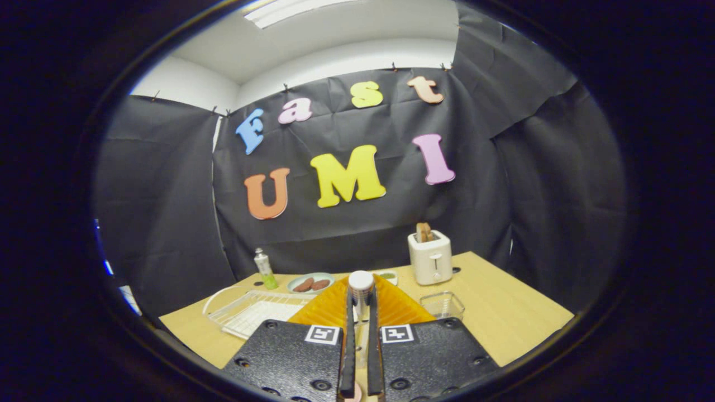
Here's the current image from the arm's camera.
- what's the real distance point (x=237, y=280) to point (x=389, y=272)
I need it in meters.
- 1.004 meters
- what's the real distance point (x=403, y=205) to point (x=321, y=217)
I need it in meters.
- 0.391 meters
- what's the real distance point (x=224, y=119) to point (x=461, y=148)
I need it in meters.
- 1.646 meters
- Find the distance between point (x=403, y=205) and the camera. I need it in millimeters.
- 799 millimeters
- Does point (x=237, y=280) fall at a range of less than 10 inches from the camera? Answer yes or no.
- No
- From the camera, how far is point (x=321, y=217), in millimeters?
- 851 millimeters
